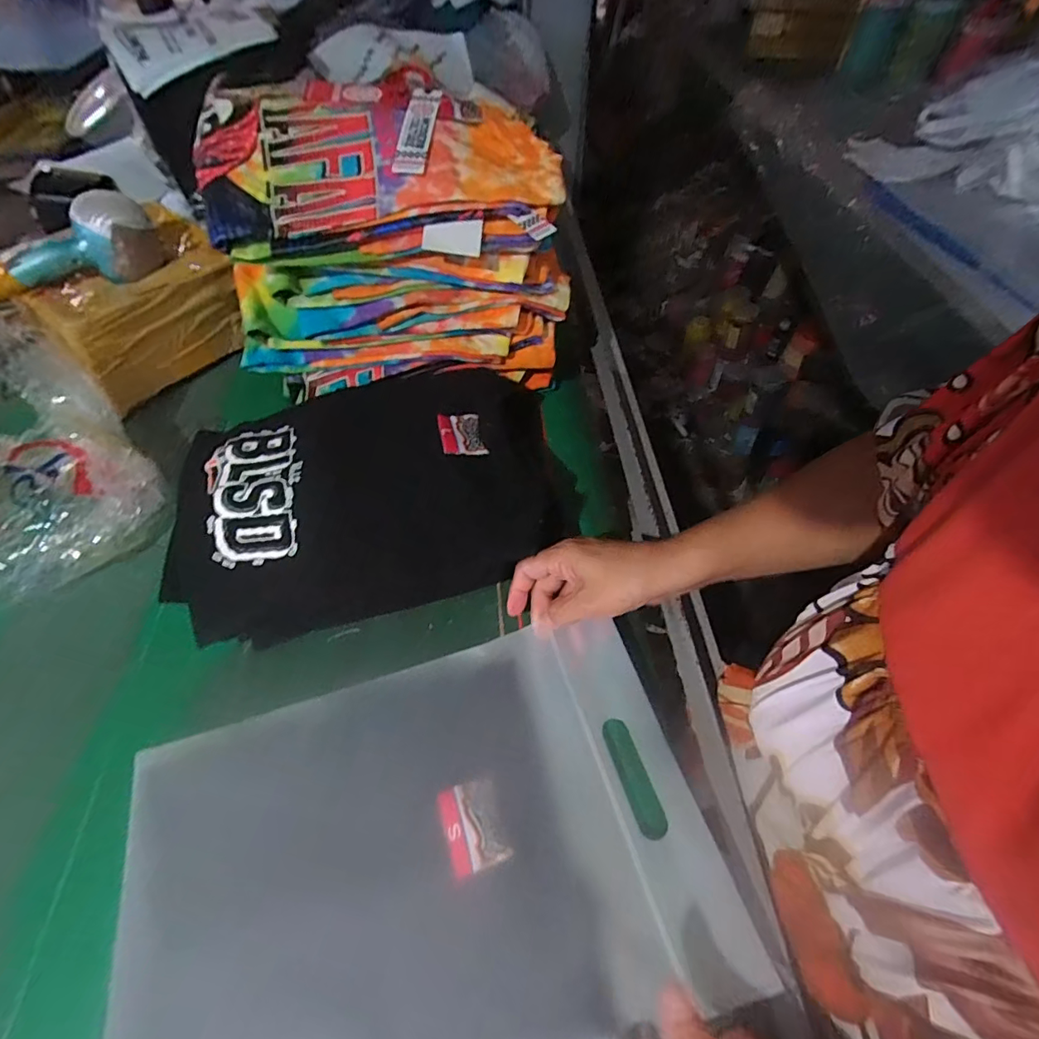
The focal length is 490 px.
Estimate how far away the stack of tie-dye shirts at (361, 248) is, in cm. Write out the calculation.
Opposite edges: (199, 194), (566, 194)
Real size ≈ 35.6 cm
Size in pixels = 566 - 199 = 367 px
Depth = focal length * real size / size in pixels = 490 * 35.6 / 367 = 47.5 cm
